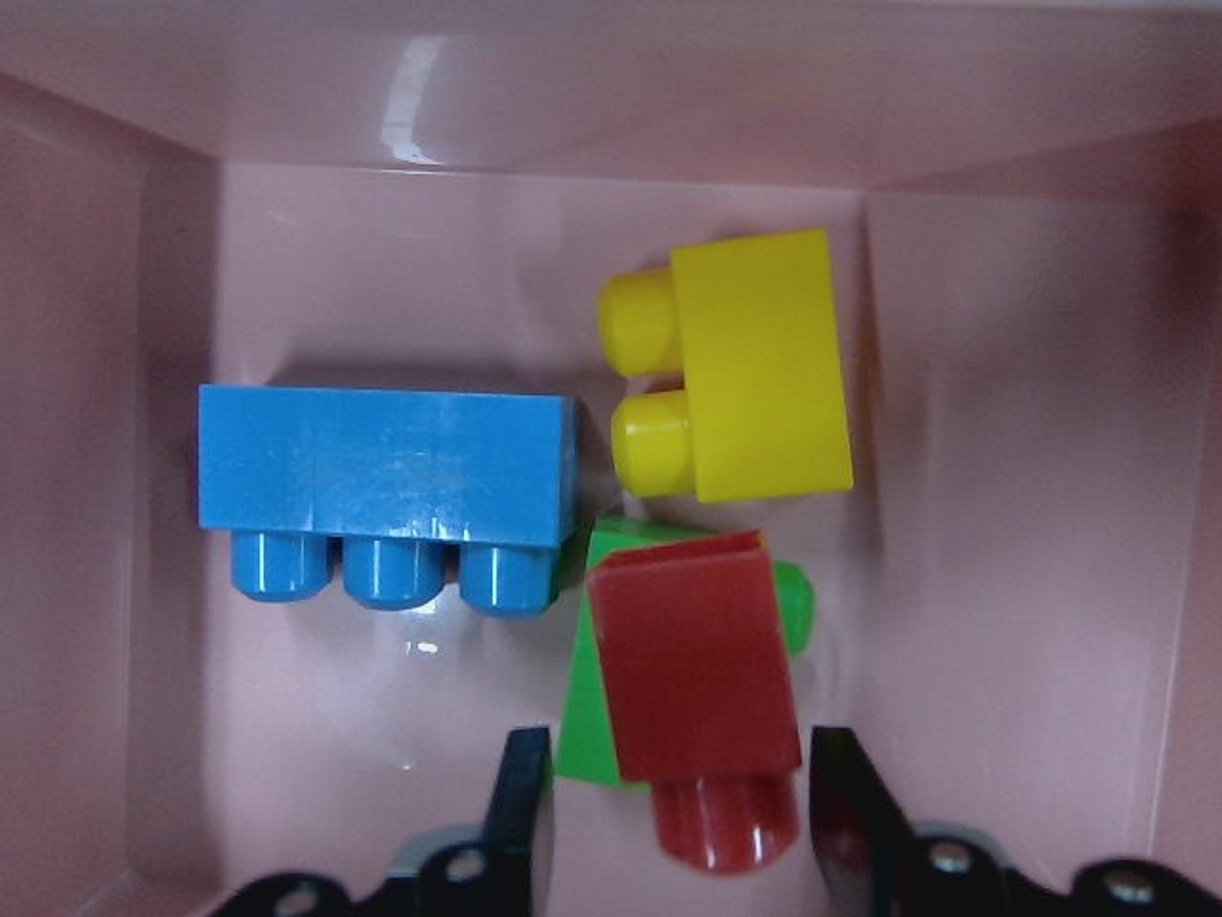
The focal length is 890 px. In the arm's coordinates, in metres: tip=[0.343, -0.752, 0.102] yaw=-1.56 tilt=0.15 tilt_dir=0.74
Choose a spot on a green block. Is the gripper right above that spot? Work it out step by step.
Green block: pixel (587, 744)
Where the gripper would land: (680, 778)
Gap right in the picture ≈ -0.026 m
Gap up in the picture ≈ -0.014 m (measured in the arm's xy plane; from this camera angle, the point appears above the landing spot)
Picture right, in the arm's axes = (cos(yaw), sin(yaw)) = (cos(-1.56), sin(-1.56)) = (0.011, -1.000)
Picture up, in the arm's axes = (-sin(yaw), cos(yaw)) = (1.000, 0.011)
Move = gap right · picture right + gap up · picture up = -0.026 · (0.011, -1.000) + (-0.014) · (1.000, 0.011) = (-0.014, 0.026) m
New position = tip + move = (0.343, -0.752) + (-0.014, 0.026) = (0.329, -0.726) m
Distance to move = √((-0.014)² + 0.026²) = 0.030 m
Lined up (within 0.02 m)? 0.030 ≥ 0.02, so no
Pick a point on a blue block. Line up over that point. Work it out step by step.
Blue block: pixel (401, 476)
Where the gripper would land: (680, 778)
Gap right in the picture ≈ -0.070 m
Gap up in the picture ≈ 0.055 m
Picture right, in the arm's axes = (cos(yaw), sin(yaw)) = (cos(-1.56), sin(-1.56)) = (0.011, -1.000)
Picture up, in the arm's axes = (-sin(yaw), cos(yaw)) = (1.000, 0.011)
Move = gap right · picture right + gap up · picture up = -0.070 · (0.011, -1.000) + 0.055 · (1.000, 0.011) = (0.054, 0.071) m
New position = tip + move = (0.343, -0.752) + (0.054, 0.071) = (0.397, -0.681) m
Distance to move = √(0.054² + 0.071²) = 0.089 m
Lined up before the move (within 0.02 m)? 0.089 ≥ 0.02, so no
